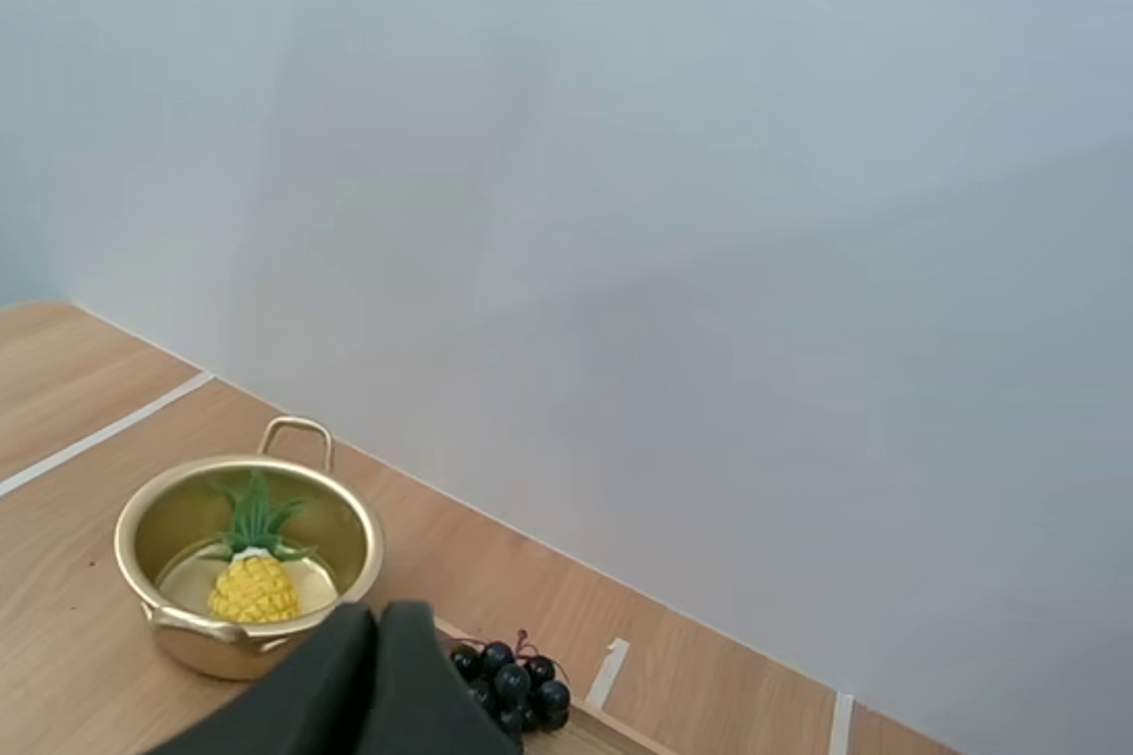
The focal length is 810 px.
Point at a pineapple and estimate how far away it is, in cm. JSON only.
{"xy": [252, 591], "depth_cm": 49.1}
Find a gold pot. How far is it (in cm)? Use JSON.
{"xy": [179, 512], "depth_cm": 55.7}
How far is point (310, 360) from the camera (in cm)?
71.0
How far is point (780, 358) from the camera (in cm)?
52.2
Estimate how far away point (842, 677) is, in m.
0.60
